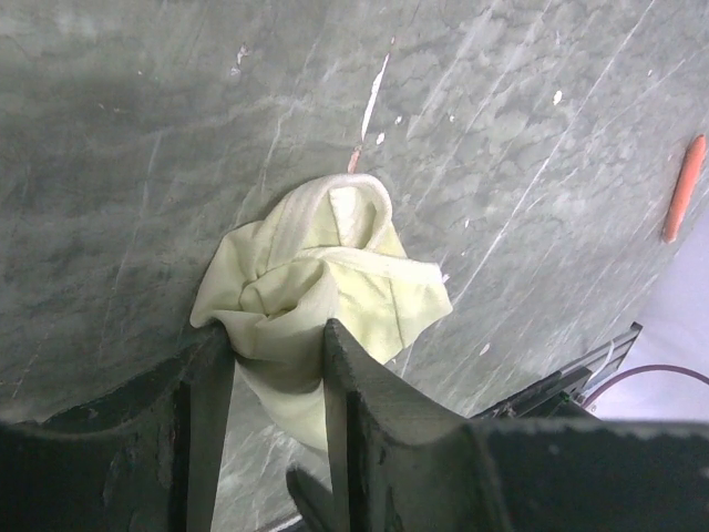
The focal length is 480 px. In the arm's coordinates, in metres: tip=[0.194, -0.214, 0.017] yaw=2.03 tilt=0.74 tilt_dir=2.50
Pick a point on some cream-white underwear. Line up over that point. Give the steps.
Cream-white underwear: at (325, 276)
Spot straight below the gripper: (274, 325)
Offset right in the image ≈ 0.012 m
Offset up in the image ≈ 0.017 m
Image right, in the arm's axes = (cos(yaw), sin(yaw)) = (cos(2.03), sin(2.03)) = (-0.443, 0.896)
Image up, in the arm's axes = (-sin(yaw), cos(yaw)) = (-0.896, -0.443)
Move = offset right · image right + offset up · image up = 0.012 · (-0.443, 0.896) + 0.017 · (-0.896, -0.443) = (-0.021, 0.003) m
Target = tip + move = (0.194, -0.214) + (-0.021, 0.003) = (0.173, -0.211) m
Distance to move = √((-0.021)² + 0.003²) = 0.021 m
Lined up before the move (within 0.02 m)? 0.021 ≥ 0.02, so no
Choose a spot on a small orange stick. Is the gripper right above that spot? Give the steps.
Small orange stick: at (685, 188)
Spot straight below the gripper: (274, 325)
Offset right in the image ≈ 0.430 m
Offset up in the image ≈ -0.067 m, after correcting for the viewing angle (in raw pixels, the point is above the landing spot)
Image right, in the arm's axes = (cos(yaw), sin(yaw)) = (cos(2.03), sin(2.03)) = (-0.443, 0.896)
Image up, in the arm's axes = (-sin(yaw), cos(yaw)) = (-0.896, -0.443)
Move = offset right · image right + offset up · image up = 0.430 · (-0.443, 0.896) + (-0.067) · (-0.896, -0.443) = (-0.130, 0.415) m
Target = tip + move = (0.194, -0.214) + (-0.130, 0.415) = (0.064, 0.201) m
Distance to move = √((-0.130)² + 0.415²) = 0.435 m
Lined up (within 0.02 m)? 0.435 ≥ 0.02, so no
